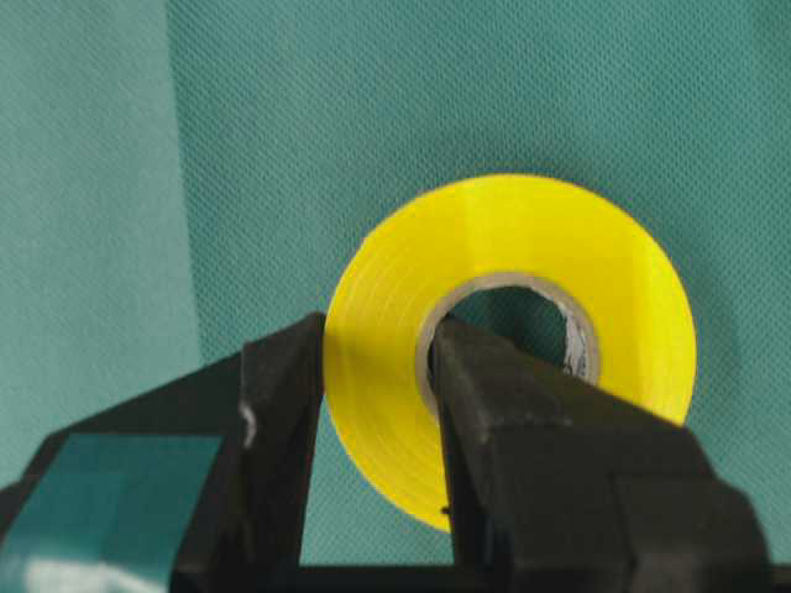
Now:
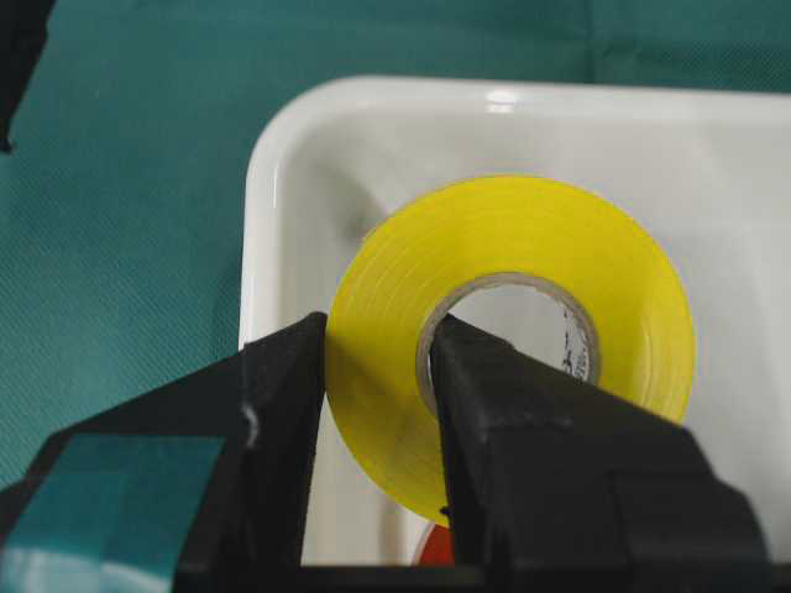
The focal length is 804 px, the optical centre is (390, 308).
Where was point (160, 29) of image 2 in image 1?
out of view
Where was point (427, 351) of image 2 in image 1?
moved
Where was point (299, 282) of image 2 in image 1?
out of view
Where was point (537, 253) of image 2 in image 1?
moved
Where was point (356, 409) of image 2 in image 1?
moved
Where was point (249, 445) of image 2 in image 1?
on the gripper
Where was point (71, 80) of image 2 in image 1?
out of view
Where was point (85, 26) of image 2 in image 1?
out of view
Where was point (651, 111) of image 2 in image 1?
out of view
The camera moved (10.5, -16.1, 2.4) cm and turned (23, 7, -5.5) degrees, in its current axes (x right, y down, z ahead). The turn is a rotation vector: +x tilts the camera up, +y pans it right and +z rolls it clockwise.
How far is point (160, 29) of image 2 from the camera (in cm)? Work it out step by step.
Same point in image 1: out of view, so can't triangulate
Depth by eye ≈ 25.2 cm
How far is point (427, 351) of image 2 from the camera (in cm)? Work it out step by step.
Same point in image 1: it moved, so can't triangulate
Depth by eye ≈ 13.8 cm
